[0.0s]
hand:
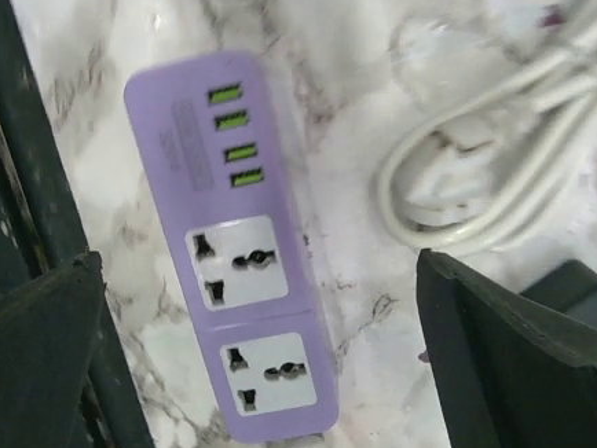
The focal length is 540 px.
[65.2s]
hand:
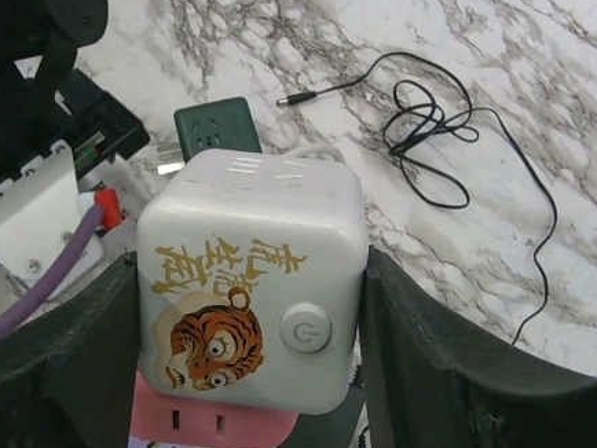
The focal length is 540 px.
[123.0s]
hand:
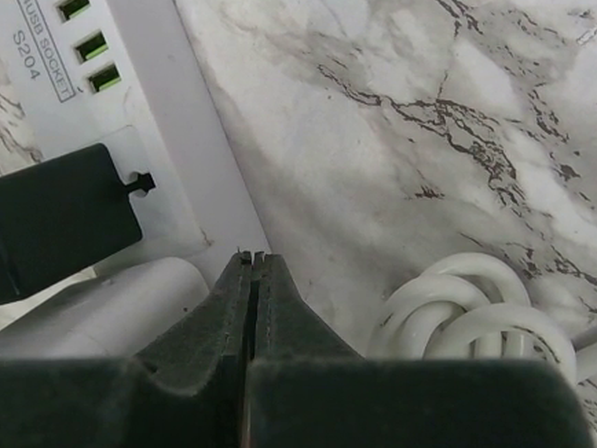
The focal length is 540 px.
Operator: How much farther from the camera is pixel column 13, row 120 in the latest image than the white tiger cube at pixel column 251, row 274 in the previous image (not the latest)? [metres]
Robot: 0.083 metres
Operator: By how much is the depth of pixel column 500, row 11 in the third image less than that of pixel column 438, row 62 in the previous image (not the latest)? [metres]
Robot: 0.372 metres
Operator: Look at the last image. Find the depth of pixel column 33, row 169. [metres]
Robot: 0.137 metres
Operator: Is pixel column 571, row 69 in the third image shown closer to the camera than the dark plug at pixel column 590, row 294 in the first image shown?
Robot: yes
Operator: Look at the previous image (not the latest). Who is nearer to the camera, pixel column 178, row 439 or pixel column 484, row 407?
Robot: pixel column 484, row 407
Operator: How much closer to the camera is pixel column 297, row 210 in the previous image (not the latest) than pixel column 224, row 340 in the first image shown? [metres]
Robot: 0.088 metres
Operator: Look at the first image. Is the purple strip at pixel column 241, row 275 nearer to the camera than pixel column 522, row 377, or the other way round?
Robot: pixel column 522, row 377
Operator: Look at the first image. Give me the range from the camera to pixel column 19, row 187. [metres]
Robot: 0.240 metres
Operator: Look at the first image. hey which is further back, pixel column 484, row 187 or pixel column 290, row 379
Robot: pixel column 290, row 379
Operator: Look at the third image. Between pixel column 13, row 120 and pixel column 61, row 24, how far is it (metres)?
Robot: 0.081 metres
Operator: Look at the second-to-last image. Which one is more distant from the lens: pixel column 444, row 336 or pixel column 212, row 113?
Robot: pixel column 212, row 113
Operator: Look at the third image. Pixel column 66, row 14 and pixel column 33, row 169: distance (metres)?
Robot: 0.049 metres
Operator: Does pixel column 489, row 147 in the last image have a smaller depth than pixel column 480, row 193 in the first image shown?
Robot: yes
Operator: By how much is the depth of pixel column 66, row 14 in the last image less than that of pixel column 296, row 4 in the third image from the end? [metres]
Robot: 0.056 metres
